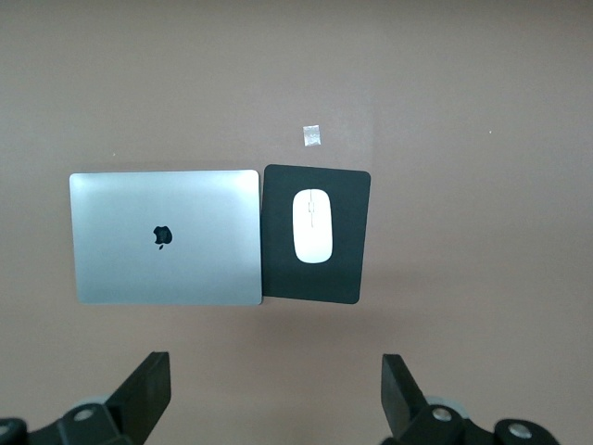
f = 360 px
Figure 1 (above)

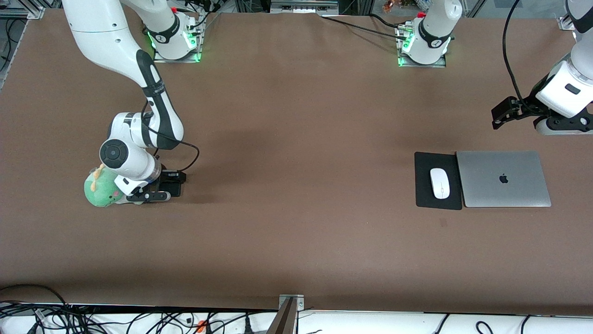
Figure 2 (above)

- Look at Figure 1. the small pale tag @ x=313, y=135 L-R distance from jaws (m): right 0.030
